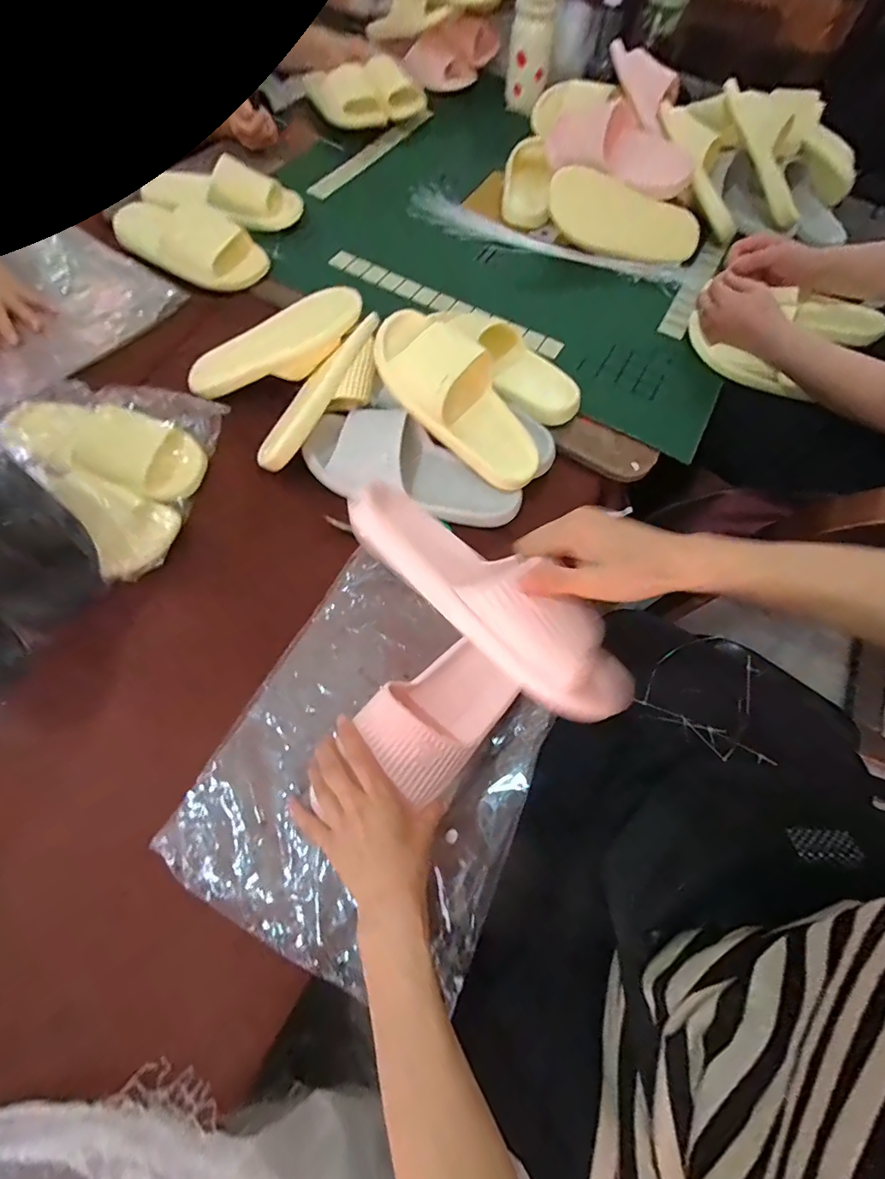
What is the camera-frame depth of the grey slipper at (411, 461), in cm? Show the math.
Opposite edges: (303, 445), (522, 496)
Real size across the line of sight ≈ 27.3 cm
Size in pixels = √((522 − 303)² + (496 − 445)²) = 225 px
Focal length ≈ 500 px
Depth = focal length × real size / size in pixels = 500 × 27.3 / 225 = 60.7 cm
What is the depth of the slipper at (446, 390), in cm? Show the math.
Opposite edges: (383, 323), (537, 469)
Real size across the line of sight ≈ 25.5 cm
Size in pixels = √((537 − 383)² + (469 − 323)²) = 212 px
Depth = focal length × real size / size in pixels = 500 × 25.5 / 212 = 60.1 cm
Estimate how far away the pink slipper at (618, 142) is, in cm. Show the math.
Opposite edges: (552, 127), (693, 168)
Real size across the line of sight ≈ 25.0 cm
Size in pixels = √((693 − 552)² + (168 − 127)²) = 147 px
Depth = focal length × real size / size in pixels = 500 × 25.0 / 147 = 85.0 cm
